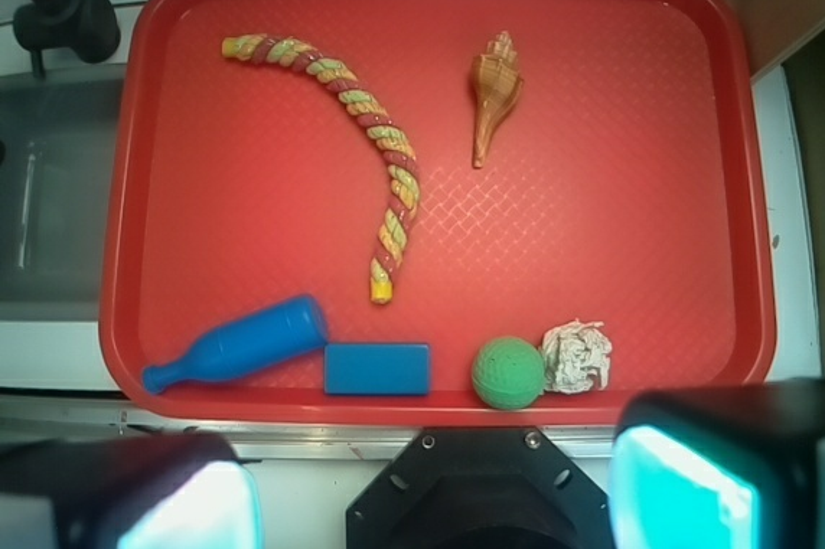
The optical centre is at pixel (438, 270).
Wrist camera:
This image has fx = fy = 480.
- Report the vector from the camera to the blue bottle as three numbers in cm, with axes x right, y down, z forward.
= -11.3, 4.0, 26.4
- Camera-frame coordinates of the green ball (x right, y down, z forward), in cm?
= 4.0, 5.7, 26.9
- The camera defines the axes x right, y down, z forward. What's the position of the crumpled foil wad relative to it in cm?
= 8.2, 5.2, 28.1
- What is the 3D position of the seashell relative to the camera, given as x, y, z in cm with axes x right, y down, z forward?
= 3.6, -11.2, 30.4
